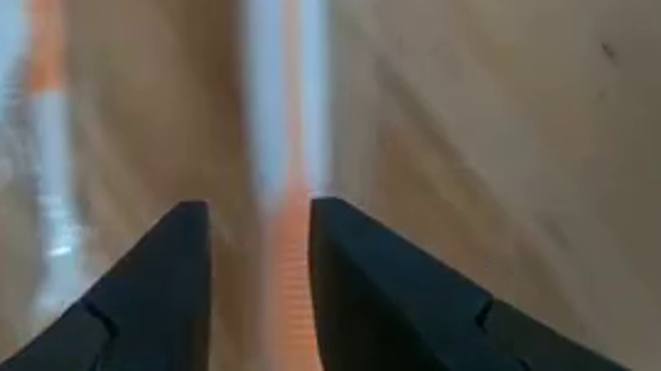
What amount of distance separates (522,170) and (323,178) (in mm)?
35

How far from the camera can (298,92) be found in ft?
0.46

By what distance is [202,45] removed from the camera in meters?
0.14

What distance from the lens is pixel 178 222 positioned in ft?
0.31

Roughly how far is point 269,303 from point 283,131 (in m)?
0.03

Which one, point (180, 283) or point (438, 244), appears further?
point (438, 244)

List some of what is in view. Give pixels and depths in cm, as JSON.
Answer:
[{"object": "orange-and-white toothbrush", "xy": [281, 18], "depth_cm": 13.7}]

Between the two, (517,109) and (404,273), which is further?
(517,109)

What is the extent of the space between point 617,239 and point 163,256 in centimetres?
9.7

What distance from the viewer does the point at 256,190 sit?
0.465ft

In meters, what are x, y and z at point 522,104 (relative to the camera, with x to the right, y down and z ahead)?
(0.033, -0.015, 0.147)

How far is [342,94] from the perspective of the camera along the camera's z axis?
142 millimetres

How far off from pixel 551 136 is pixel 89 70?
83 mm

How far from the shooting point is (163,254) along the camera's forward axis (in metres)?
0.09

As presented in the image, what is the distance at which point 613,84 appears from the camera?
0.15m

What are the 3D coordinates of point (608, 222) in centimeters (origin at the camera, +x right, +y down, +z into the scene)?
(4.8, 0.6, 15.3)

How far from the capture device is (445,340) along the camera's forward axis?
0.232 ft
